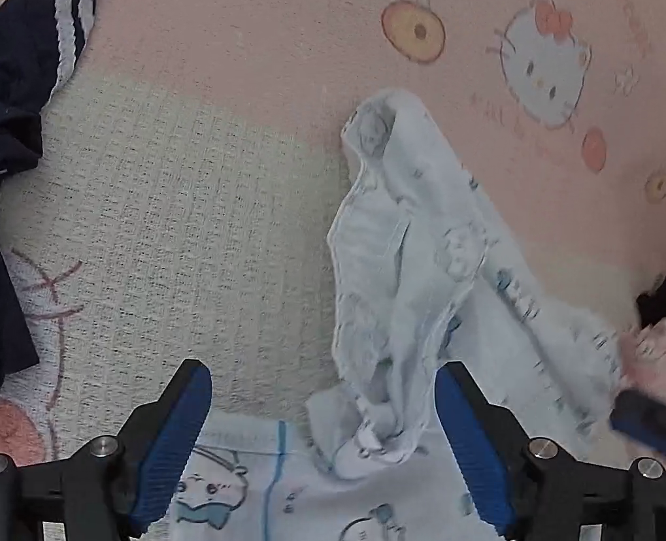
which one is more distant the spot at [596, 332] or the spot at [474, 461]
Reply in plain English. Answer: Looking at the spot at [596, 332] and the spot at [474, 461], the one further back is the spot at [596, 332].
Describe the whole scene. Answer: A crumpled, pale garment with small printed designs lies on a soft pink and cream fabric decorated with cartoon characters. Black gripper fingers with blue inner pads reach in from the bottom of the view. Some dark navy fabric with white trim is at the left edge.
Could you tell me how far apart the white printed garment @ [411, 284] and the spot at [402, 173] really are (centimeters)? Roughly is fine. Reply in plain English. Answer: Measured point to point, the white printed garment @ [411, 284] and the spot at [402, 173] are 7 cm apart.
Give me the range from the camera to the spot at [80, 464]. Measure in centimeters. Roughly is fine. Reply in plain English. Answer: The range from the camera to the spot at [80, 464] is 6 cm.
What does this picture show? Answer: It shows a gripper with blue pads over a rumpled, pale printed garment on a pink and cream cartoon-print fabric.
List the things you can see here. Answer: Pale printed garment, cartoon-print fabric, dark navy fabric with white trim, gripper fingers
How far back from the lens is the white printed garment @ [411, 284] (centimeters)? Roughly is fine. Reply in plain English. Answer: In camera coordinates, the white printed garment @ [411, 284] has a depth of 19 cm.
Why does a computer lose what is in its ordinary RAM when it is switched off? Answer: Ordinary RAM needs constant power to hold its data.
